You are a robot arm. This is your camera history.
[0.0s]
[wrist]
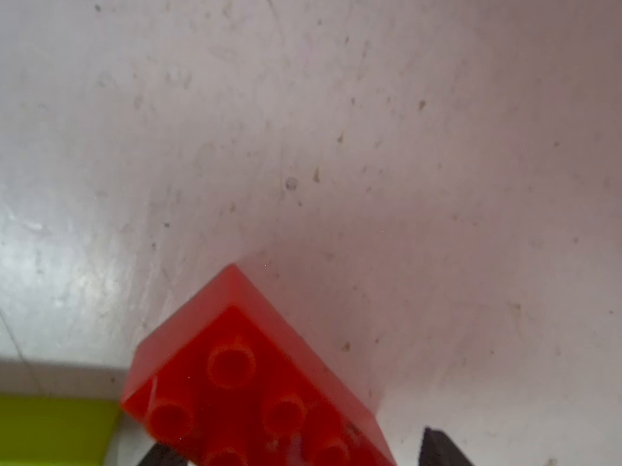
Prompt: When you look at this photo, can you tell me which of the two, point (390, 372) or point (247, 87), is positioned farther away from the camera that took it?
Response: point (390, 372)

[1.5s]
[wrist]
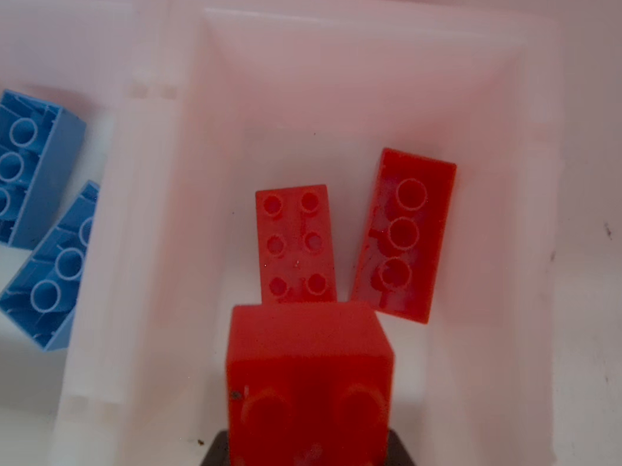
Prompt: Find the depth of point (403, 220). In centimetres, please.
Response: 16.8

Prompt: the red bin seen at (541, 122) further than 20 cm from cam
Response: No

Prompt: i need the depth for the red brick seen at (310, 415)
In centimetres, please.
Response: 7.1

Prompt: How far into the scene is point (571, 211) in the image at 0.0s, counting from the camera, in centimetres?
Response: 11.1

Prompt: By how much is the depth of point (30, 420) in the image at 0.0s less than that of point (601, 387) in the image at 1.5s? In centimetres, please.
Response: 9.1

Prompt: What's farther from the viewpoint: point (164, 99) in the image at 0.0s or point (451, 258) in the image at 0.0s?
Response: point (451, 258) in the image at 0.0s

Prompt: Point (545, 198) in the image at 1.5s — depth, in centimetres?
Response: 11.4

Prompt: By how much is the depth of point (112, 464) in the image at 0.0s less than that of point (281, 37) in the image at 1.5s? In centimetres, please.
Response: 3.8

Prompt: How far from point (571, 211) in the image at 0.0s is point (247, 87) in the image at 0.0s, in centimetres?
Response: 9.2

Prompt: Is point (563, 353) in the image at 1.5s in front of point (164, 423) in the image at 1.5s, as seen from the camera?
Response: No

